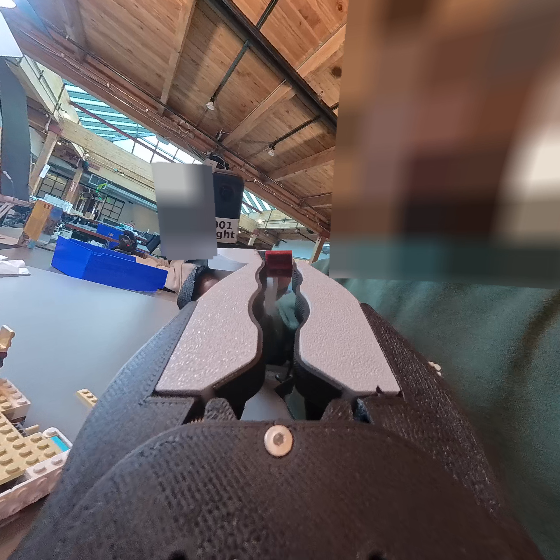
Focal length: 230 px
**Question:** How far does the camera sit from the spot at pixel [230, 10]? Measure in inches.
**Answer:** 80.6 inches.

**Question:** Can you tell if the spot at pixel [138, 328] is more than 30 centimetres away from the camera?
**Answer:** Yes.

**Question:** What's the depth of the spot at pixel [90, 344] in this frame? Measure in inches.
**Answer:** 12.6 inches.

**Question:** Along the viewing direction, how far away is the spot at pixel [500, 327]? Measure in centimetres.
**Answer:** 20.8 centimetres.

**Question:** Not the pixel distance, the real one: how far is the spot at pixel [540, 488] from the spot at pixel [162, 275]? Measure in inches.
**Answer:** 37.6 inches.

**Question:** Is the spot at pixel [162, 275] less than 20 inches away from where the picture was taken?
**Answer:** No.

